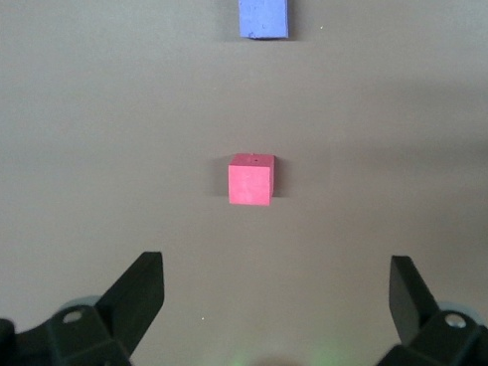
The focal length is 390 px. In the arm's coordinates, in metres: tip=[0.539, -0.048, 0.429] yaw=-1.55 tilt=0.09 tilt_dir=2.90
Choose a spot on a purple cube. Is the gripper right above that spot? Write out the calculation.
Purple cube: at (263, 15)
Going straight down, the gripper lands at: (301, 122)
Gap right in the picture ≈ -0.044 m
Gap up in the picture ≈ 0.152 m
Picture right, in the arm's axes = (cos(yaw), sin(yaw)) = (cos(-1.55), sin(-1.55)) = (0.021, -1.000)
Picture up, in the arm's axes = (-sin(yaw), cos(yaw)) = (1.000, 0.021)
Move = gap right × picture right + gap up × picture up = -0.044 × (0.021, -1.000) + 0.152 × (1.000, 0.021) = (0.151, 0.047) m
Goal = tip + move = (0.539, -0.048) + (0.151, 0.047) = (0.690, -0.001) m
Length of the move = √(0.151² + 0.047²) = 0.158 m
Lined up (within 0.02 m)? 0.158 ≥ 0.02, so no
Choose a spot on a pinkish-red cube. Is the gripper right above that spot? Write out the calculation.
Pinkish-red cube: at (250, 180)
Going straight down, the gripper lands at: (301, 122)
Gap right in the picture ≈ -0.073 m
Gap up in the picture ≈ -0.075 m
Picture right, in the arm's axes = (cos(yaw), sin(yaw)) = (cos(-1.55), sin(-1.55)) = (0.021, -1.000)
Picture up, in the arm's axes = (-sin(yaw), cos(yaw)) = (1.000, 0.021)
Move = gap right × picture right + gap up × picture up = -0.073 × (0.021, -1.000) + (-0.075) × (1.000, 0.021) = (-0.077, 0.071) m
Goal = tip + move = (0.539, -0.048) + (-0.077, 0.071) = (0.462, 0.023) m
Length of the move = √((-0.077)² + 0.071²) = 0.105 m
Lined up (within 0.02 m)? 0.105 ≥ 0.02, so no
